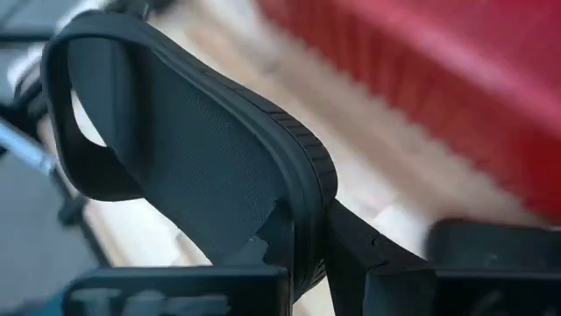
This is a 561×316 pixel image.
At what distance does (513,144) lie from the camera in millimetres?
244

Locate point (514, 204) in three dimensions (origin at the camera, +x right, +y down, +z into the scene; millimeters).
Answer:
(265, 50, 321)

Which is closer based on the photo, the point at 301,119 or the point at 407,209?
the point at 407,209

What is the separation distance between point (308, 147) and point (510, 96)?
7.56 inches

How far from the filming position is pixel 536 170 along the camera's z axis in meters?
0.251

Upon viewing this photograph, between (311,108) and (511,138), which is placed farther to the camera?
(311,108)

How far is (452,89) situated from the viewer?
244 mm

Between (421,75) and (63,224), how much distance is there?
1.825 ft

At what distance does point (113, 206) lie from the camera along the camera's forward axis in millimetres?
451

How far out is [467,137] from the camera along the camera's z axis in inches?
11.49

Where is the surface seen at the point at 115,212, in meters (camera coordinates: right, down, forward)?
(-0.263, 0.083, 0.447)

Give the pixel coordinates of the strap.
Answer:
[65, 96]

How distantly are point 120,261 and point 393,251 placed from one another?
46.4 centimetres

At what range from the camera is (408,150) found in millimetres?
366

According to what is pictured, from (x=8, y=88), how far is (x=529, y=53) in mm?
870

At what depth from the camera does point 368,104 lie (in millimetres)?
396

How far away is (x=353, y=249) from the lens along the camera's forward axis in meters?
0.067

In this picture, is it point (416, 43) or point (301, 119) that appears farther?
point (301, 119)
